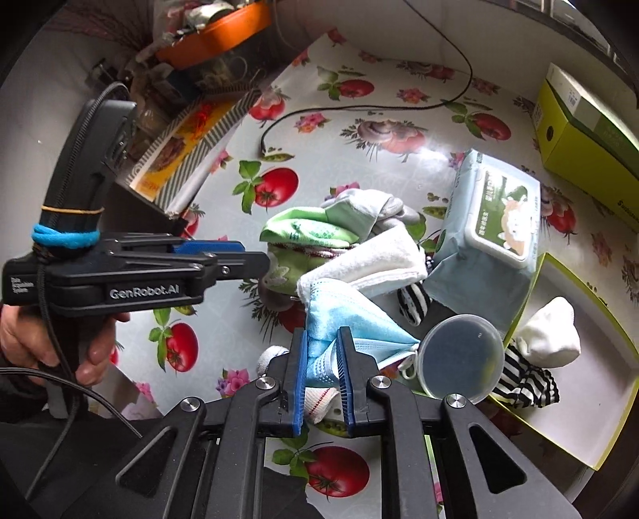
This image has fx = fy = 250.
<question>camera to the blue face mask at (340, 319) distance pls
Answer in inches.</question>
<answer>It's roughly 5.5 in from the lens.</answer>
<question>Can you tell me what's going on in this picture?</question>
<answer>A gripper with two dark jaws is held over a small pile of cloth items and a face mask on a patterned tablecloth, with a pack of wipes, a plastic cup and an open box nearby, while a hand holds another device at the left.</answer>
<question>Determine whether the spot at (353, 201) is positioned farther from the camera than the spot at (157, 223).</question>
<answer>No.</answer>
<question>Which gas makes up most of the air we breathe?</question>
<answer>Nitrogen</answer>
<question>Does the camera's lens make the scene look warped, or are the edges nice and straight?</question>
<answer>The wide-angle lens gives the scene a curved, fisheye-like look, especially toward the edges.</answer>
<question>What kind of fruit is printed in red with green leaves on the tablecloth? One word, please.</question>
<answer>Tomato</answer>
